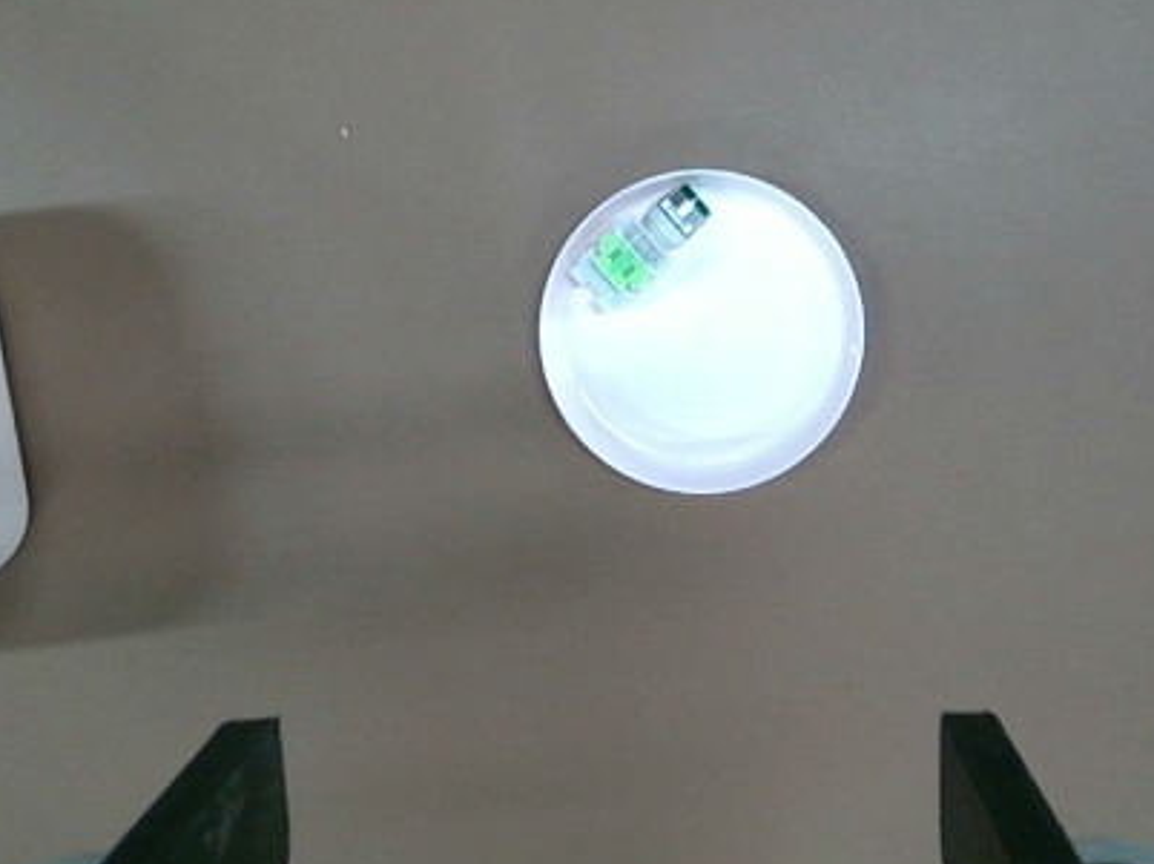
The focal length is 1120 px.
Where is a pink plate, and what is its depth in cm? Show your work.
Position in the image: (724, 386)
Edge pixels: (538, 332), (865, 332)
Size in pixels = 865 - 538 = 327 px
Physical size: about 18.7 cm
Depth = focal length * physical size / size in pixels = 1120 * 18.7 / 327 = 64.0 cm
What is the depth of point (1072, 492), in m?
0.652
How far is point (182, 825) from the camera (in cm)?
12.0
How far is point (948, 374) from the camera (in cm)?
64.8
